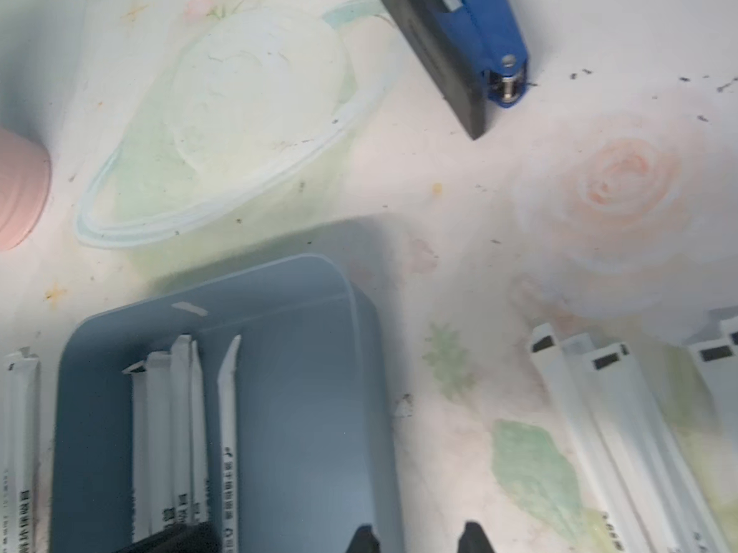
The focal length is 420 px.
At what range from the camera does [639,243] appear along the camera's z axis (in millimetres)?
179

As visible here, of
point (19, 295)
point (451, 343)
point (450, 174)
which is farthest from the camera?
point (19, 295)

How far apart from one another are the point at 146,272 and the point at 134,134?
0.11 metres

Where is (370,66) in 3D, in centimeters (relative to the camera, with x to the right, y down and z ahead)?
(0.2, -11.8, 26.3)

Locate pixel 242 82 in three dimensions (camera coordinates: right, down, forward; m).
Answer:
(-0.085, -0.124, 0.306)

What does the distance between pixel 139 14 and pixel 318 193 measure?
24.8 cm

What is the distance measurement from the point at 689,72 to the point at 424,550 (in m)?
0.24

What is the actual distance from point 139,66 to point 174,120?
7.0 cm

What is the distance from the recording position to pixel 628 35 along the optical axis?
0.20 metres

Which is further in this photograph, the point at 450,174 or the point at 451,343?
the point at 450,174

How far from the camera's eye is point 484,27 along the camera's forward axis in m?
0.20

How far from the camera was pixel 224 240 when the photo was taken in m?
0.28

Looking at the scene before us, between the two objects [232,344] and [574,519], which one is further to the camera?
[232,344]

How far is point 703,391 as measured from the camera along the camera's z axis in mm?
156

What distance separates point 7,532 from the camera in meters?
0.30

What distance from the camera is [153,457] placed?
255mm

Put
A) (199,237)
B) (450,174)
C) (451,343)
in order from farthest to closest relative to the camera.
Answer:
(199,237), (450,174), (451,343)

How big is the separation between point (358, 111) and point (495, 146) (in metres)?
0.09

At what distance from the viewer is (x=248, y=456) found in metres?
0.23

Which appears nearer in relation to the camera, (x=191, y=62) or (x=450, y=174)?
(x=450, y=174)

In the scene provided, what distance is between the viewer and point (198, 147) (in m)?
0.31

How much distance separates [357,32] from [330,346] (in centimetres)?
18.4

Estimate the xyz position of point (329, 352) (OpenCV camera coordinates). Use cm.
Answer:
(-2.0, 3.9, 22.7)
